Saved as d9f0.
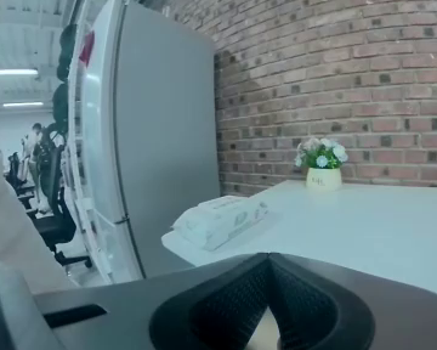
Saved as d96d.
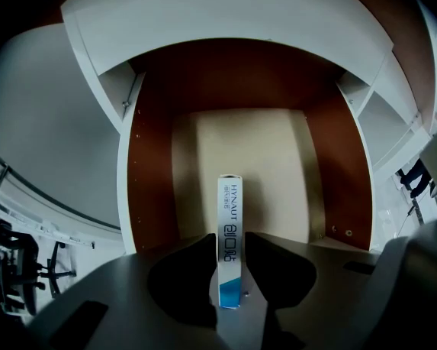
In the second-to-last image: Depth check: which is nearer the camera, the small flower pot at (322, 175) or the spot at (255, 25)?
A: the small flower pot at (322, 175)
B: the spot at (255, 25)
A
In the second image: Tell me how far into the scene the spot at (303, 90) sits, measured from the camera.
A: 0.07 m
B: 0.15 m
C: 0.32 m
B
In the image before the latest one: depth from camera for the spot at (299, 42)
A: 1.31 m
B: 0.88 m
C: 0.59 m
C
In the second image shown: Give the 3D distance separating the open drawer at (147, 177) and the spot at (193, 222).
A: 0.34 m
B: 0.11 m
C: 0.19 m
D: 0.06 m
B
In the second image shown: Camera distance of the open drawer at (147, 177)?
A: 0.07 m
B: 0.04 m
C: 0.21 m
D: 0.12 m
D
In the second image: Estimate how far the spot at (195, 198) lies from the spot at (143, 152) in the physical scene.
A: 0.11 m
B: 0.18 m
A
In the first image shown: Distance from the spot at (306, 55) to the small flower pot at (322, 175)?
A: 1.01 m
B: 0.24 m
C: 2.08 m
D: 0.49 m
D
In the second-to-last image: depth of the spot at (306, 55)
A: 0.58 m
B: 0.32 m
A
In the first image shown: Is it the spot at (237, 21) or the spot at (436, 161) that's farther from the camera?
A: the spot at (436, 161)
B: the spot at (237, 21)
B
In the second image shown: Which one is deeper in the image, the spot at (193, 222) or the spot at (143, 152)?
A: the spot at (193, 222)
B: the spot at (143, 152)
A
